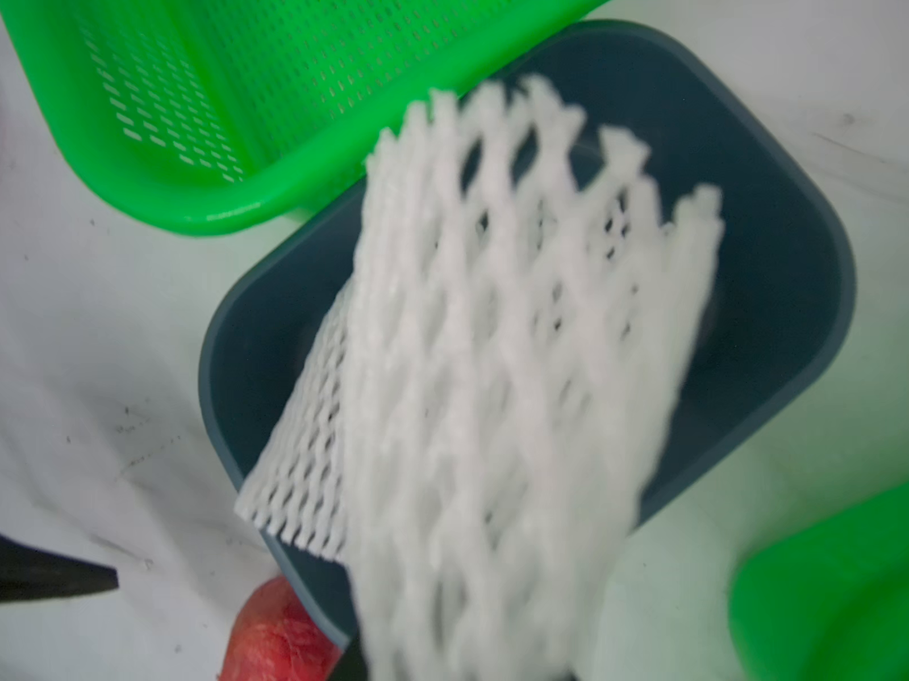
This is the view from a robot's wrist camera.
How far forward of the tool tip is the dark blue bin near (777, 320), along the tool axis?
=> ~88 millimetres
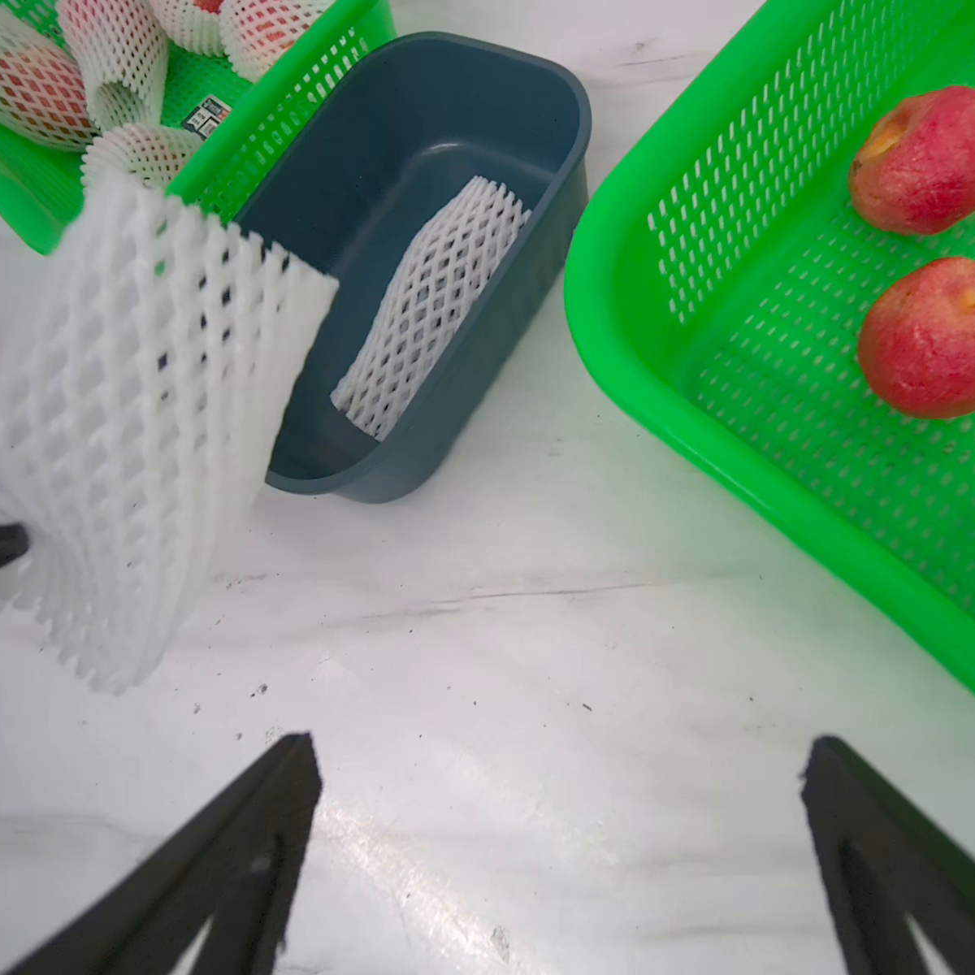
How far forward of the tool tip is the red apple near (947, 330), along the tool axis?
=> ~145 millimetres
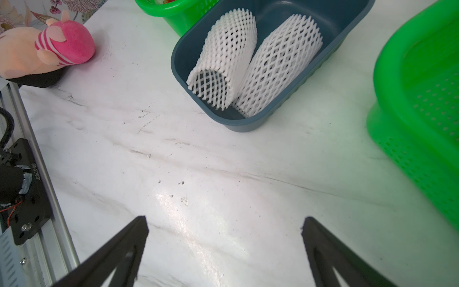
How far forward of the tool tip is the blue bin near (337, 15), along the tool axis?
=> ~222 millimetres
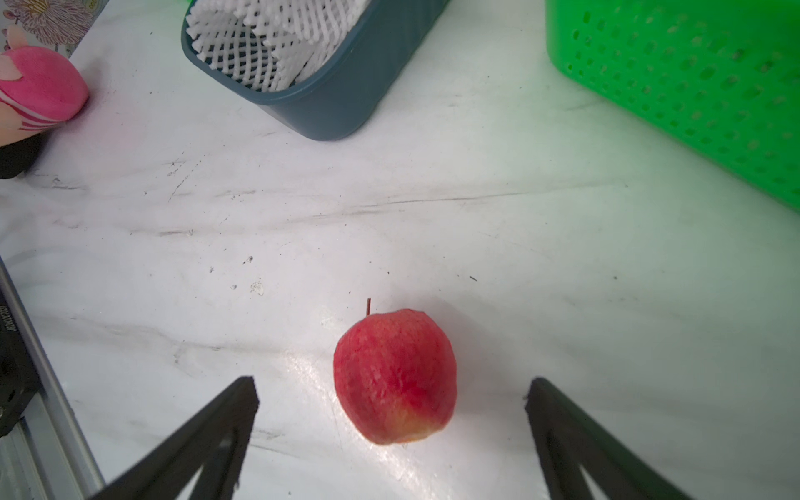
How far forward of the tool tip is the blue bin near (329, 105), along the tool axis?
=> ~134 millimetres
